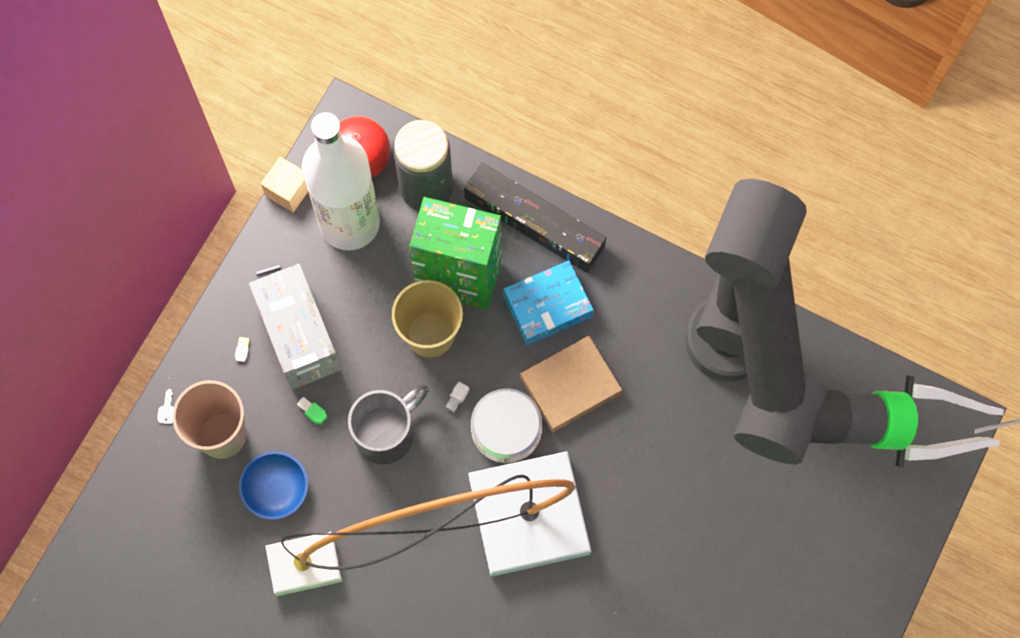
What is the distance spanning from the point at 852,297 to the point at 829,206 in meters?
0.169

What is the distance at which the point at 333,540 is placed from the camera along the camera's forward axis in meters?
1.855

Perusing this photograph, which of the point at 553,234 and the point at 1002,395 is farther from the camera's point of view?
the point at 1002,395

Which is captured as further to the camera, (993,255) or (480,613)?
(993,255)

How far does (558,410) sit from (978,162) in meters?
1.286

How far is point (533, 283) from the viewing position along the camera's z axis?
208.1 cm

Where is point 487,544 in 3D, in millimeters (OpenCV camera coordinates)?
(-27, 264, 1988)

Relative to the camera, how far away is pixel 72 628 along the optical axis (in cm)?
198.5

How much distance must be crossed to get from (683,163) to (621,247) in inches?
35.62

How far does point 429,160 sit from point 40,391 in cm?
88.4

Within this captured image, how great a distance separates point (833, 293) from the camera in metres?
2.926

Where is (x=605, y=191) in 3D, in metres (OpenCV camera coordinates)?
(0.167, -0.223, 2.979)

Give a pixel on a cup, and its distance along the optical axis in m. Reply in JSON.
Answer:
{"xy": [427, 317], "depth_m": 2.094}

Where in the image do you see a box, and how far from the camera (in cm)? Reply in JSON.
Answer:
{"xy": [535, 217], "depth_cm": 209.7}

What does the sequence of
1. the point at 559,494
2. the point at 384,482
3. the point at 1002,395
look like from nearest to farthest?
1. the point at 559,494
2. the point at 384,482
3. the point at 1002,395

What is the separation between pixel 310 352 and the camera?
2004 millimetres

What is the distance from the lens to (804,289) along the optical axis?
2.928 metres

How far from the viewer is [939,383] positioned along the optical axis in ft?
6.810

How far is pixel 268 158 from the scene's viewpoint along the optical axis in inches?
117.93
